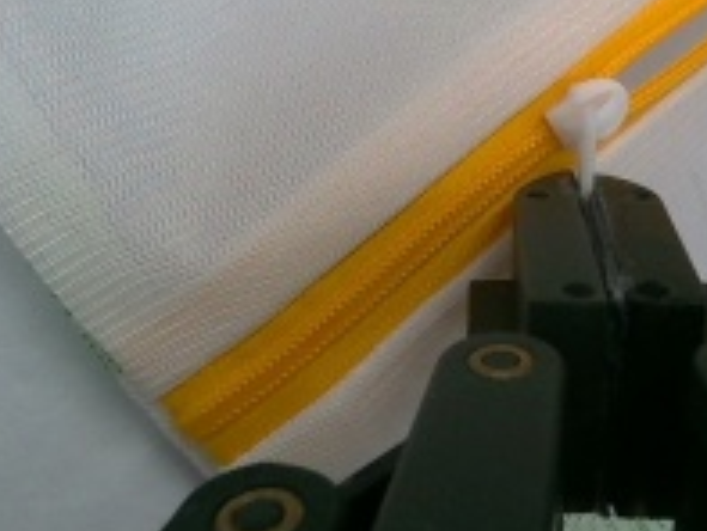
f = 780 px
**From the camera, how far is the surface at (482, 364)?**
about 7.6cm

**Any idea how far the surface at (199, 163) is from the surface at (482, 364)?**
about 4.4cm

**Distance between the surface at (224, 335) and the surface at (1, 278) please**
about 2.9cm

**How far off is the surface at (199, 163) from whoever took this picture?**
about 9.8cm

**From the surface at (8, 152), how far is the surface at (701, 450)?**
about 8.0cm

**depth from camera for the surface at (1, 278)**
about 10.6cm

